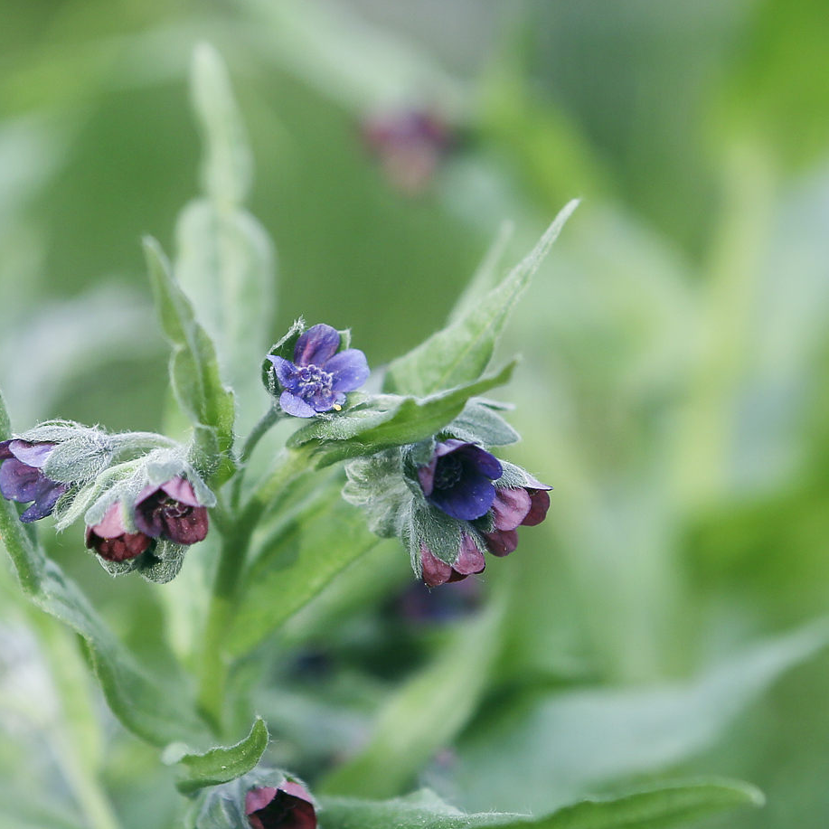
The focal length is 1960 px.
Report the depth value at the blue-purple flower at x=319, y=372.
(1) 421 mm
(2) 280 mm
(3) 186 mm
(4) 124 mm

3

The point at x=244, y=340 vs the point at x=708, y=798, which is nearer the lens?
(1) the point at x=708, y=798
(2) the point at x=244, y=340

1

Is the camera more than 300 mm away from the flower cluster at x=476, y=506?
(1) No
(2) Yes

1

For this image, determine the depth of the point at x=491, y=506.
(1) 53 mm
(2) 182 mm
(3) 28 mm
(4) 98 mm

2

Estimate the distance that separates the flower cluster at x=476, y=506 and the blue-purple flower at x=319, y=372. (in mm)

20 mm.

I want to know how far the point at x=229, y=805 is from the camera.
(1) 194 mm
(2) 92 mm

1

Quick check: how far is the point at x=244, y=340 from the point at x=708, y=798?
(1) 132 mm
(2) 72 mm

2

